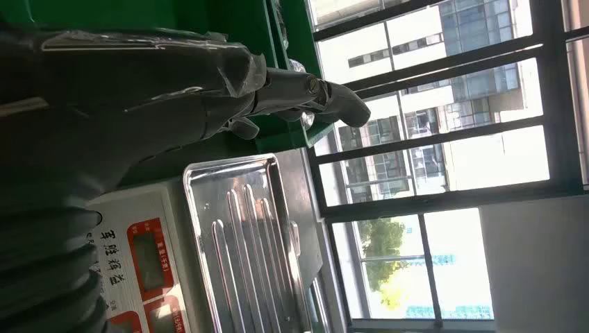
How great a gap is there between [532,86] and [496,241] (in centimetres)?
110.2

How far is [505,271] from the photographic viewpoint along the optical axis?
7.203 ft

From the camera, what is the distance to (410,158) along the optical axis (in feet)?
7.574

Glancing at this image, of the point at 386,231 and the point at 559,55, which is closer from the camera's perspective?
the point at 559,55

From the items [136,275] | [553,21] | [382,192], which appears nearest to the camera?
[136,275]

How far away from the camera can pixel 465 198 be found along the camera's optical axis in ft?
7.198

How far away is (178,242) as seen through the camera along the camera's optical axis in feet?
0.950

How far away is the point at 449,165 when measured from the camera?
2.215 metres

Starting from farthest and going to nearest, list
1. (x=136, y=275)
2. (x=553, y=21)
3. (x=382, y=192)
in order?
1. (x=382, y=192)
2. (x=553, y=21)
3. (x=136, y=275)

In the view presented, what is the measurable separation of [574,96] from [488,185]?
0.719 m

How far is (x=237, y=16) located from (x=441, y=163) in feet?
6.835

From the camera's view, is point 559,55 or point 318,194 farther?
point 318,194

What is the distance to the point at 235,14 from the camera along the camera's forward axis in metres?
0.543

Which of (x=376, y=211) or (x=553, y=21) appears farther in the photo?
(x=376, y=211)

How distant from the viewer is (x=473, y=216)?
2.288m

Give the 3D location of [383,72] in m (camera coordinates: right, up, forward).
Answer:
(0.654, 0.713, 2.214)

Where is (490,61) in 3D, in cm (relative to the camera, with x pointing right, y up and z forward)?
(126.2, 69.5, 192.1)

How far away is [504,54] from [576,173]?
34.26 inches

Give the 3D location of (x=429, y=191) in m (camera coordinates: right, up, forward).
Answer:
(1.040, -0.171, 2.309)

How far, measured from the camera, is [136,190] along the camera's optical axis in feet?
0.892

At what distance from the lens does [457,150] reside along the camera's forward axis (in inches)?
85.43

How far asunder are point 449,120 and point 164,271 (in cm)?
225.9

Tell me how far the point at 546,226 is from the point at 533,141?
23.72 inches
